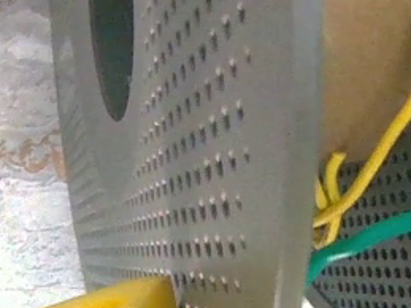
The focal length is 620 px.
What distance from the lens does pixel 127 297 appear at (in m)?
0.09

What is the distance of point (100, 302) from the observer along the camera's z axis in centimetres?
8.8

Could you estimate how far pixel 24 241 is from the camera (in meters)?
0.25

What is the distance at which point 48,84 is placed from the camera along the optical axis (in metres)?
0.24

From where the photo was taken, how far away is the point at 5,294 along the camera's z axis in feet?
0.83

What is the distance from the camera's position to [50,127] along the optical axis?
9.68 inches

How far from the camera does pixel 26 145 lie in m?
0.24

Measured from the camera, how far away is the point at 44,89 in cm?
24.3
